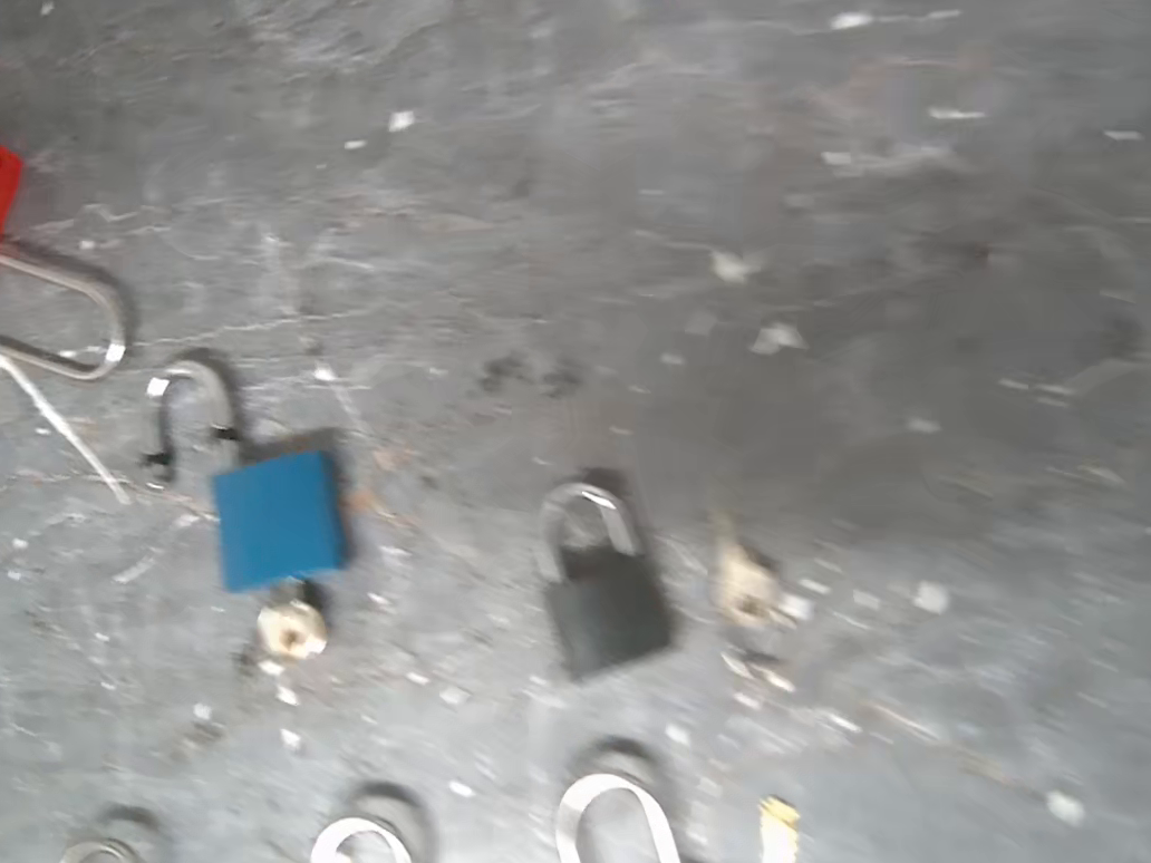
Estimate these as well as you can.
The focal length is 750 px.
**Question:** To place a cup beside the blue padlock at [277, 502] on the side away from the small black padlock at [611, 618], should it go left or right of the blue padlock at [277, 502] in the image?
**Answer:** left

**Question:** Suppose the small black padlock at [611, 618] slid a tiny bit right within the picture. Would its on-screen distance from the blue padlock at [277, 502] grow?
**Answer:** yes

